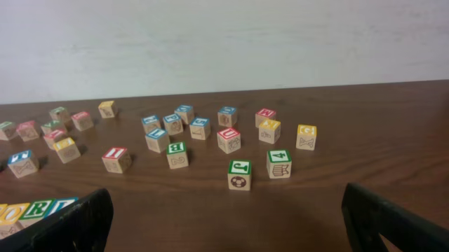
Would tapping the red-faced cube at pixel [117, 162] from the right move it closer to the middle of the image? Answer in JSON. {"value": "no"}
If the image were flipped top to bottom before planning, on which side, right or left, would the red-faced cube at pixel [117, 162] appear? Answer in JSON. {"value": "left"}
